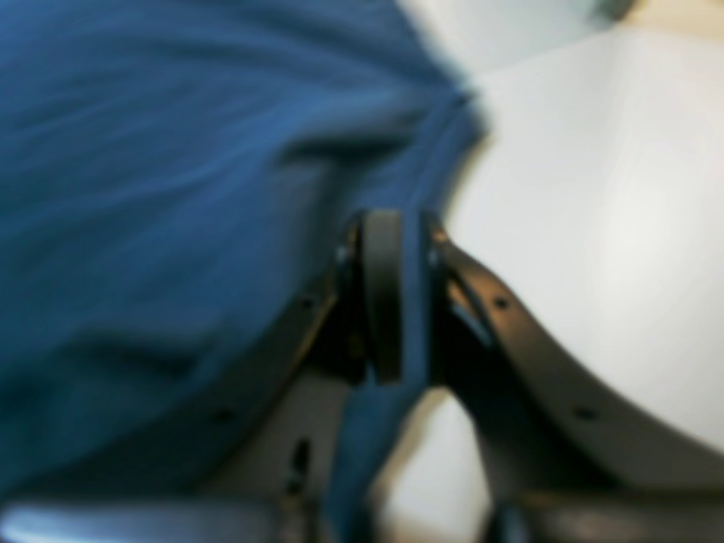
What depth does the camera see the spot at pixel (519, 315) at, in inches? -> 3
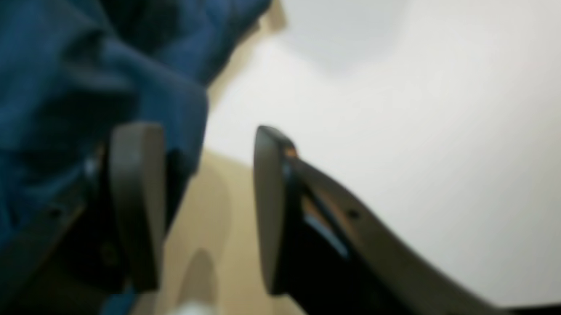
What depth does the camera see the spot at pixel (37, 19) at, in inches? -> 5
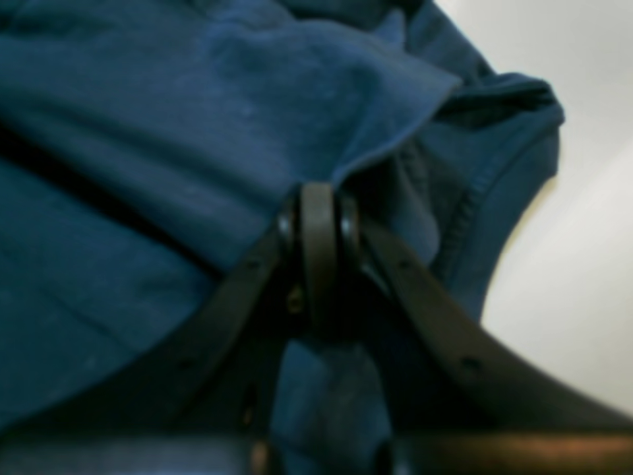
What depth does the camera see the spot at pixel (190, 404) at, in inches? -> 2
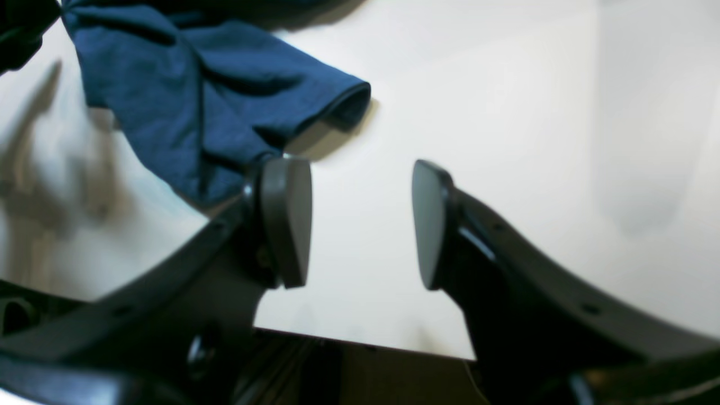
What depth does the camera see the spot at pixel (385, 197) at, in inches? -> 9
